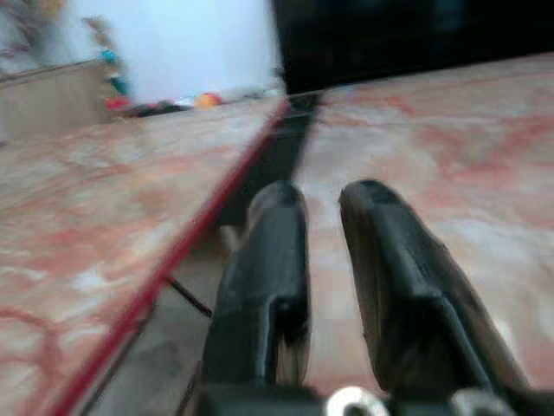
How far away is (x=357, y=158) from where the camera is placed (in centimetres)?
45.6

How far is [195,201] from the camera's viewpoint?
43.6 cm

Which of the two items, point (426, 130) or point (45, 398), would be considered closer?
point (45, 398)

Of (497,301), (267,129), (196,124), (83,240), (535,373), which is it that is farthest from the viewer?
(196,124)

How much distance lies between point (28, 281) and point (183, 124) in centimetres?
58.1

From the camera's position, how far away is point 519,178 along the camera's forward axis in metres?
0.336

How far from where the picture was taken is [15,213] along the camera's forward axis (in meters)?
0.518

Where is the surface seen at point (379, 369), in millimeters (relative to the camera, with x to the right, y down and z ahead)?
(23, 37, 77)

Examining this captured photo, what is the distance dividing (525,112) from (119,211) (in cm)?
58.2

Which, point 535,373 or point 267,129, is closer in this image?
point 535,373

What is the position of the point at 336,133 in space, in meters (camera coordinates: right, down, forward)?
(0.096, -0.114, 0.563)

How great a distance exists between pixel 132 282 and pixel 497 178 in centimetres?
36.6

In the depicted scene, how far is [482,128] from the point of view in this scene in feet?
1.519

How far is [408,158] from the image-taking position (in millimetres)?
425

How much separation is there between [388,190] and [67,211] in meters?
0.511

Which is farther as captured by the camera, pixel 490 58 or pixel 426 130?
pixel 490 58

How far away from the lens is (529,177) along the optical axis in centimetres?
33.5

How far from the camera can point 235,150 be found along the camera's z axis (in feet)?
1.949

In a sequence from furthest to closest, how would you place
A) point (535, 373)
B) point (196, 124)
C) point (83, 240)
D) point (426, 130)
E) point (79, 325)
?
point (196, 124) > point (426, 130) > point (83, 240) > point (79, 325) > point (535, 373)

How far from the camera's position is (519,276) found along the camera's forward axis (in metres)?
0.226

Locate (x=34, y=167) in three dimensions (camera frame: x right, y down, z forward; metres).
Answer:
(-0.540, -0.081, 0.757)

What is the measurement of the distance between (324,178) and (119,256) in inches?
9.52

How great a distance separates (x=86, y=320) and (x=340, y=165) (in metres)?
0.322
